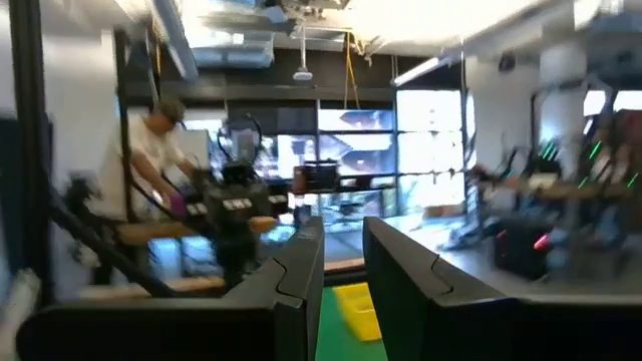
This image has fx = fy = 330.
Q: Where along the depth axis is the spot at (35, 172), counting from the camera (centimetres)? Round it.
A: Around 63 cm.
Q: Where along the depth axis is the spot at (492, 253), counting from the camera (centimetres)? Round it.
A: Around 334 cm.
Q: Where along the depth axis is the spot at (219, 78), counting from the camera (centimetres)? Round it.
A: Around 455 cm.
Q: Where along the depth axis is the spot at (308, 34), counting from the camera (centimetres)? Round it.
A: Around 417 cm.
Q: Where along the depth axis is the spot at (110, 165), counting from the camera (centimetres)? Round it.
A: Around 199 cm.
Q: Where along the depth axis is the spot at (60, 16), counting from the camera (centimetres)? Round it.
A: Around 311 cm.
